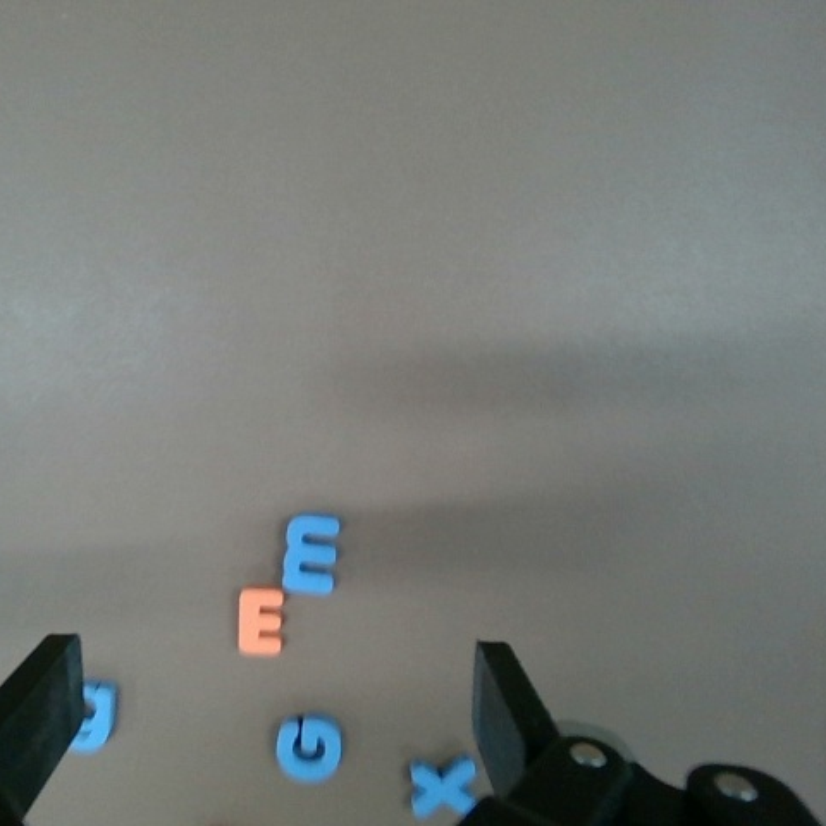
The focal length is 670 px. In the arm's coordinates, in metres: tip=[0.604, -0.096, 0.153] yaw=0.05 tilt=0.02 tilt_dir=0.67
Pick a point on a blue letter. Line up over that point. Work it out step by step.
Blue letter: at (302, 551)
Going straight down, the gripper lands at: (294, 526)
Gap right in the image ≈ 0.003 m
Gap up in the image ≈ -0.012 m
Image right, in the arm's axes = (cos(yaw), sin(yaw)) = (cos(0.05), sin(0.05)) = (0.999, 0.050)
Image up, in the arm's axes = (-sin(yaw), cos(yaw)) = (-0.050, 0.999)
Move = gap right × image right + gap up × image up = 0.003 × (0.999, 0.050) + (-0.012) × (-0.050, 0.999) = (0.004, -0.012) m
New position = tip + move = (0.604, -0.096) + (0.004, -0.012) = (0.608, -0.108) m
Length of the move = √(0.004² + (-0.012)²) = 0.013 m
Lined up to begin with (within 0.02 m)? 0.013 < 0.02, so yes
